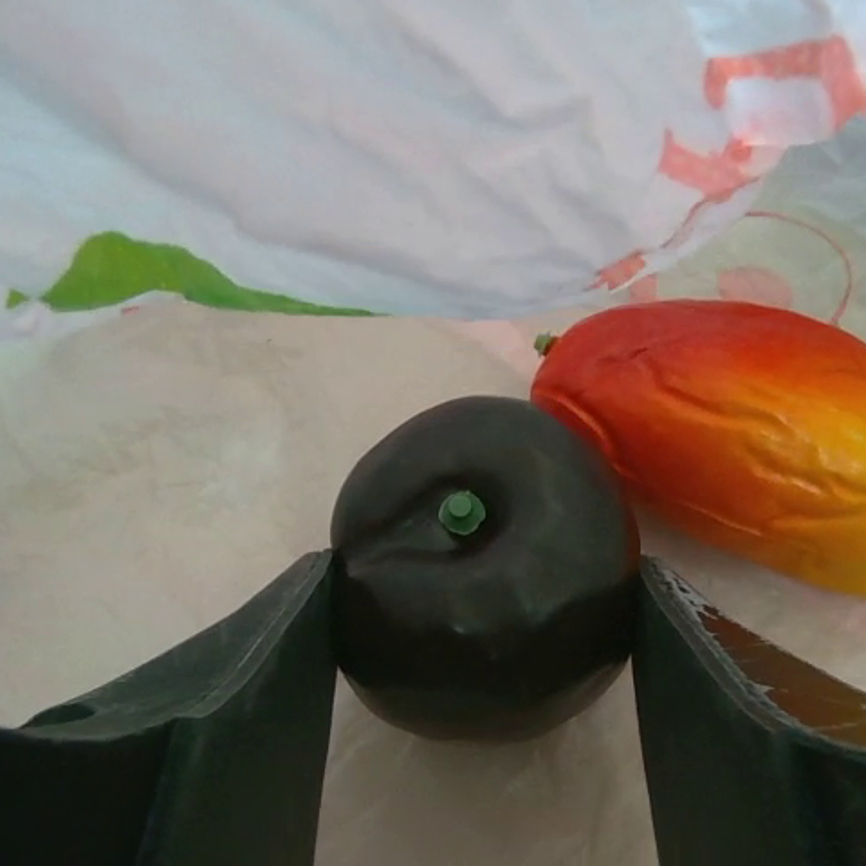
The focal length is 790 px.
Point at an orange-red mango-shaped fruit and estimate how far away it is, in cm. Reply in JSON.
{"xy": [780, 442], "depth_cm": 15.0}
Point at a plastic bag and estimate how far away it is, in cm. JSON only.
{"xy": [31, 469], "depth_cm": 20.7}
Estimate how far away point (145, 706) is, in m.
0.076
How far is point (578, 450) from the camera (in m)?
0.136
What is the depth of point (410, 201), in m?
0.264
